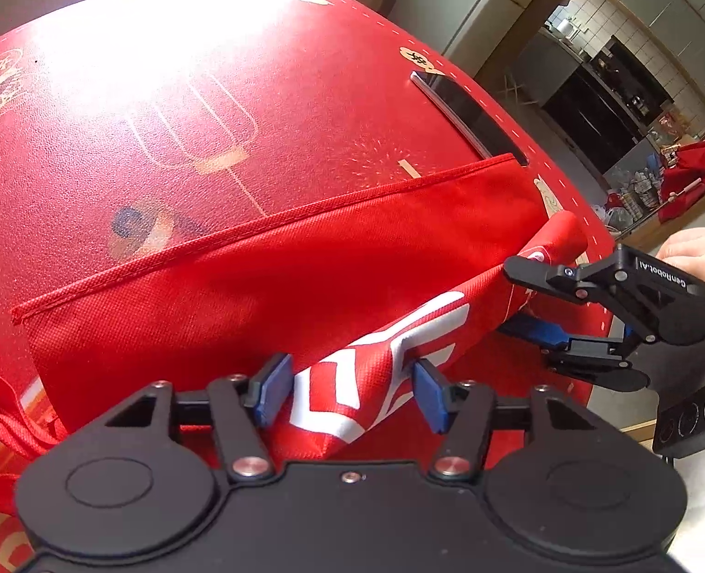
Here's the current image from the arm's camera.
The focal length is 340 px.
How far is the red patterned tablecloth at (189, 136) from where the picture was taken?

8.0 inches

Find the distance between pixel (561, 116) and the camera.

90.9 inches

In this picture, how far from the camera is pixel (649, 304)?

5.1 inches

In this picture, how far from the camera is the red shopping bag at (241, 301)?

5.8 inches

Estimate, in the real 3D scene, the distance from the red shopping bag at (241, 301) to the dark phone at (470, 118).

13.5 inches

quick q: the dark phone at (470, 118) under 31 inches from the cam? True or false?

true

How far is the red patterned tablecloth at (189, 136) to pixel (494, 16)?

74.0 inches

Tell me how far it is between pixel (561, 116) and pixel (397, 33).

108.1 inches

